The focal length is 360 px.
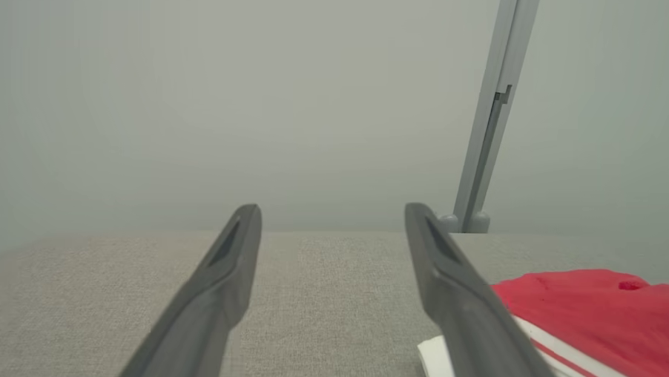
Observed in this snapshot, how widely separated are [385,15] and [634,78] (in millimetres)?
485

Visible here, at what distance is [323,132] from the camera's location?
0.652m

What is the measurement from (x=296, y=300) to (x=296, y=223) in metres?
0.416

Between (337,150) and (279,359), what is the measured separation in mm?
458

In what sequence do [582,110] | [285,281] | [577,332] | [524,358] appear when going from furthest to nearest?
[582,110] → [285,281] → [577,332] → [524,358]

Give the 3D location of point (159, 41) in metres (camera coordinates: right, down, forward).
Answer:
(-0.275, -0.231, 0.572)

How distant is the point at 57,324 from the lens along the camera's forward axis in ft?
0.902

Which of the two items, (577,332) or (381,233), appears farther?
(381,233)

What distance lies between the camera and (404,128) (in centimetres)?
65.9

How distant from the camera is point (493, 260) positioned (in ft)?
1.263

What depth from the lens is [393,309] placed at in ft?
0.989

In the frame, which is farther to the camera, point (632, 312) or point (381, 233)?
point (381, 233)

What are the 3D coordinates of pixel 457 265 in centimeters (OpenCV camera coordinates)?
(2.8, 1.8, 8.2)

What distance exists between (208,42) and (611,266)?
2.053 ft

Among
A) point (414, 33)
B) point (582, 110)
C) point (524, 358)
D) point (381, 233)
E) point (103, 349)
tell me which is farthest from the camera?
point (582, 110)

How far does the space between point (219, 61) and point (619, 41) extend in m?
0.696

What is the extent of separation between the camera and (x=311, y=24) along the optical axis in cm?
57.9

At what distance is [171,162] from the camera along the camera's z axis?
0.654 m

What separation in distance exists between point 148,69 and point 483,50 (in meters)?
0.556

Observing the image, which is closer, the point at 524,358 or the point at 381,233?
the point at 524,358

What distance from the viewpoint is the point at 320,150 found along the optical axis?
0.666m

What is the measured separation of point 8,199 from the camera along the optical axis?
657 millimetres

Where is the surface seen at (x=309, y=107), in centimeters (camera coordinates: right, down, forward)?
(-4.2, -13.9, 63.3)
